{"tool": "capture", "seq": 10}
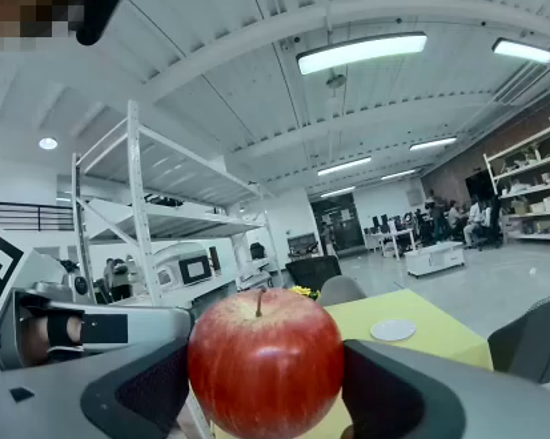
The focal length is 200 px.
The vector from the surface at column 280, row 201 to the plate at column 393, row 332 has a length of 544 cm.
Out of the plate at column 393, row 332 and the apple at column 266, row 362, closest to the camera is the apple.
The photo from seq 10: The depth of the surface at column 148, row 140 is 97 cm.
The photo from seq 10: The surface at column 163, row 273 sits 103 cm from the camera.
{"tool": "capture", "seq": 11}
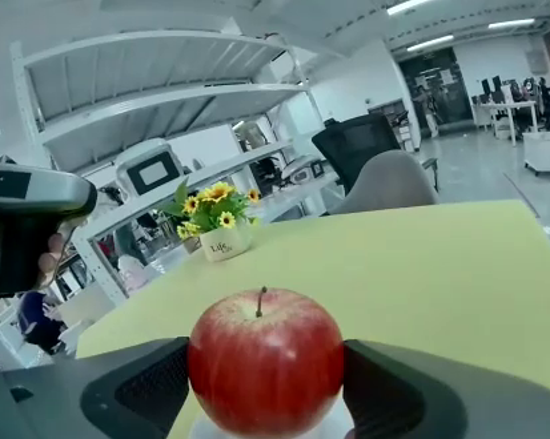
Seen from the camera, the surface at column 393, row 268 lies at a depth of 22 cm.
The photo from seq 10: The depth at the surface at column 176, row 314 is 12 cm.
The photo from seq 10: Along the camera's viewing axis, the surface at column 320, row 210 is 585 cm out.
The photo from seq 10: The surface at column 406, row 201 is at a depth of 518 cm.
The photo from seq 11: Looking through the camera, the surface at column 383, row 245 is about 28 cm away.
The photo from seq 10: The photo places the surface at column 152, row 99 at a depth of 160 cm.
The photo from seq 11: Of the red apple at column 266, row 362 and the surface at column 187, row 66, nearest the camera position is the red apple at column 266, row 362.
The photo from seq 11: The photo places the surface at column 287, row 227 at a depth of 51 cm.
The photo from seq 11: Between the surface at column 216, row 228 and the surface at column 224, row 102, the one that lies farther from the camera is the surface at column 224, row 102.
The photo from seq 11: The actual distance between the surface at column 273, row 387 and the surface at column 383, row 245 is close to 28 cm.
